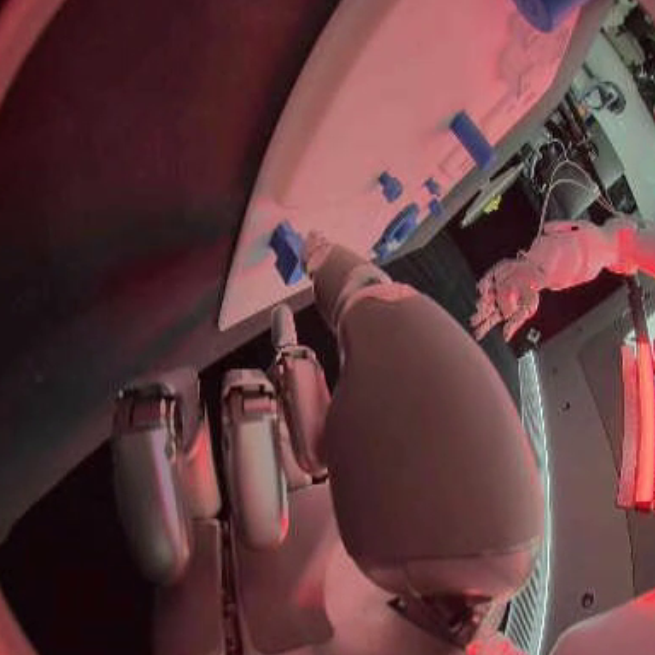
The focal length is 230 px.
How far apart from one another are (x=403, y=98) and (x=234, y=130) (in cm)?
7.7

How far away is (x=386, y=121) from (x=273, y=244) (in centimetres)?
8.8

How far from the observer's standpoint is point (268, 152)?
3.61 inches

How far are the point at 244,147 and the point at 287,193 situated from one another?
2.5 centimetres

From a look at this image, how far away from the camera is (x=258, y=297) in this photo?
19.7 centimetres

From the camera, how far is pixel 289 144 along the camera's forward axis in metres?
0.086

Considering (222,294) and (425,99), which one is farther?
(222,294)

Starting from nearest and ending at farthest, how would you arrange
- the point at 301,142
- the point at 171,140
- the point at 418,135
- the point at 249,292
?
the point at 171,140, the point at 301,142, the point at 418,135, the point at 249,292

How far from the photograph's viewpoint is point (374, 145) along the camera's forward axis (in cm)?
10.9

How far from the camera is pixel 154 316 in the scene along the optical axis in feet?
0.375

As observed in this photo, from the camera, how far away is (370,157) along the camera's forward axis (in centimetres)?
11.7

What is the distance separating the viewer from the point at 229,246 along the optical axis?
125 millimetres

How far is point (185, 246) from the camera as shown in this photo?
0.100 metres

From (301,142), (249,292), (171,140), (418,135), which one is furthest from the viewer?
(249,292)

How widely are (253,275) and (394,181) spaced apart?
0.110 meters

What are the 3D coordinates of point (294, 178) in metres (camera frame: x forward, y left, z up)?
(0.092, 0.015, 0.052)

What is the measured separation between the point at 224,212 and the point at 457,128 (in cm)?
15.9

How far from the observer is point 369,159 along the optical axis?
0.118 metres

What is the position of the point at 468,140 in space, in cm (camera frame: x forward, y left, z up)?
(12.3, -9.5, 10.8)

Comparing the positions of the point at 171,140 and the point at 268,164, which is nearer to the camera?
the point at 171,140

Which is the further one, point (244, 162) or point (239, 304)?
point (239, 304)

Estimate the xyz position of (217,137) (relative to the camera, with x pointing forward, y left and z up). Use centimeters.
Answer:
(7.1, 4.2, 5.7)
